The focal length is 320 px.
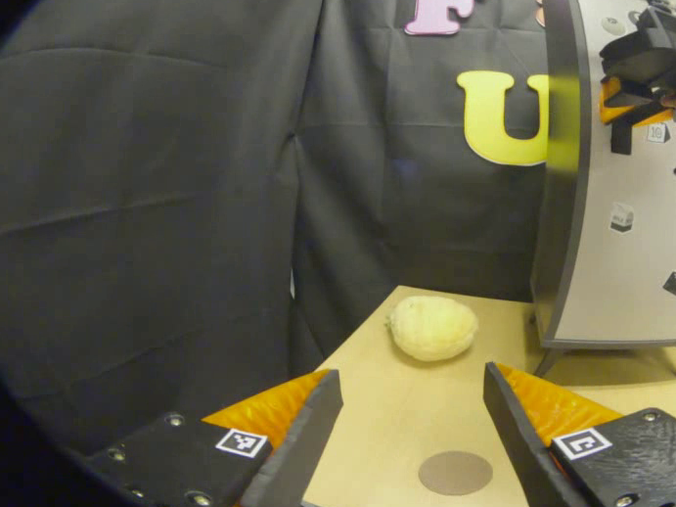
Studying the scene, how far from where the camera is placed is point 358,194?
3.145ft

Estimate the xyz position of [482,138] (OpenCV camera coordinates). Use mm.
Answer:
(384, -355, 729)

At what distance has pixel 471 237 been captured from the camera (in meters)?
0.834

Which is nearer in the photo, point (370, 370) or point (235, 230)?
point (370, 370)

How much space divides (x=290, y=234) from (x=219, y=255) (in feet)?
0.945

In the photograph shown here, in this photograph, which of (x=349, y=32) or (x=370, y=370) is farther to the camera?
(x=349, y=32)

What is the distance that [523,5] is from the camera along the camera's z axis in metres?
0.557

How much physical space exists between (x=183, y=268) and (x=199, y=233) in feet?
0.398

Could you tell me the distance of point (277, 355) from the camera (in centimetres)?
120.4

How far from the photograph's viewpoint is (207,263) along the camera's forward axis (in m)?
0.886

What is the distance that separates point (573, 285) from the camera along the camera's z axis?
1.254 ft

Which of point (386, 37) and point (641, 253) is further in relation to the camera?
point (386, 37)

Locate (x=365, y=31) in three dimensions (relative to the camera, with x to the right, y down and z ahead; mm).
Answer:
(41, -846, 815)

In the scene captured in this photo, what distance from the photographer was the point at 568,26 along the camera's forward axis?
0.265 m

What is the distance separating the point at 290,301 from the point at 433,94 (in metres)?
0.975

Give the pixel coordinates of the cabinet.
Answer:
[650, 234]

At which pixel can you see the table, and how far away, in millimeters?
(395, 420), 493 millimeters

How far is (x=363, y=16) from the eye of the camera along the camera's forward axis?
0.795 m

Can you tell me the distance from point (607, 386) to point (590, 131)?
58.9 centimetres
